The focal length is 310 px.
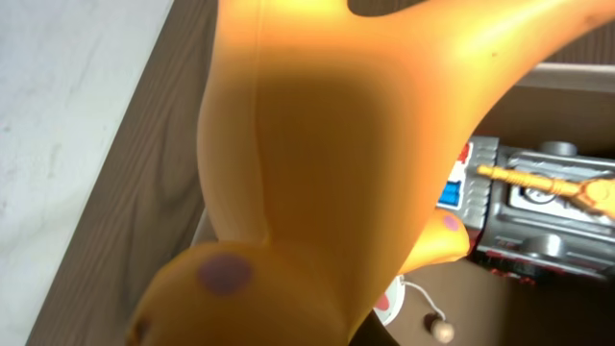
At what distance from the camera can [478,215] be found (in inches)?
5.12

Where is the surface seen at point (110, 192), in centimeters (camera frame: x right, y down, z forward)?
(-20.2, 1.9, 31.2)

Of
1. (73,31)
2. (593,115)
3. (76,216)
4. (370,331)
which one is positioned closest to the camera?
(370,331)

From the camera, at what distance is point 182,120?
31.2 centimetres

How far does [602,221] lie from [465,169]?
0.159ft

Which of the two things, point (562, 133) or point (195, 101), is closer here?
point (562, 133)

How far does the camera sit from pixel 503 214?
126 mm

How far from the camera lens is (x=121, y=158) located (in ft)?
1.057

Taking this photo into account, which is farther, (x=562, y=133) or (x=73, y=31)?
(x=73, y=31)

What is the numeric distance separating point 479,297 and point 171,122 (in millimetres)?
303

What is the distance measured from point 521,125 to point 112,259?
32.7 cm

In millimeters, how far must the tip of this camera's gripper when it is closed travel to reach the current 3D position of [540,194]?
97

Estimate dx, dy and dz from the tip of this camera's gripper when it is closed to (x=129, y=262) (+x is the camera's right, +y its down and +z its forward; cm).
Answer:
(-16.1, 4.5, 18.1)

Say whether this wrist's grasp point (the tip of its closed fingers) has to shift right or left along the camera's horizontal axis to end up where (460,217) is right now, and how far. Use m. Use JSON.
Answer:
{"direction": "right", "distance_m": 0.065}

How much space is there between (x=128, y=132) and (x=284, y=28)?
1.076 ft

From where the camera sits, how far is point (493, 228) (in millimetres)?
129

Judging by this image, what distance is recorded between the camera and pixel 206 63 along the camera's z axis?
0.325 metres

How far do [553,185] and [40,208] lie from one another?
1.238 feet

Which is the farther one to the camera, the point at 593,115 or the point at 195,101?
the point at 195,101

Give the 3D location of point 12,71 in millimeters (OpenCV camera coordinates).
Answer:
(-242, -83, 250)

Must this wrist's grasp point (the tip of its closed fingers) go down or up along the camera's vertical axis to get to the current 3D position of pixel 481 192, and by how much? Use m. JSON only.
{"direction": "up", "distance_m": 0.026}

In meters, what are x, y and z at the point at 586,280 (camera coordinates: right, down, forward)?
(0.143, 0.055, 0.160)

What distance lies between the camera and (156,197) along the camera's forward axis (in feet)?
0.950

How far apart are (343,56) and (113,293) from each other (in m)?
0.304

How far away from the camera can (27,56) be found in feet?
0.845

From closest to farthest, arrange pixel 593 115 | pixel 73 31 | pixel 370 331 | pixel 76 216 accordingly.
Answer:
pixel 370 331
pixel 593 115
pixel 73 31
pixel 76 216

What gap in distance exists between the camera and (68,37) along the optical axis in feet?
0.923
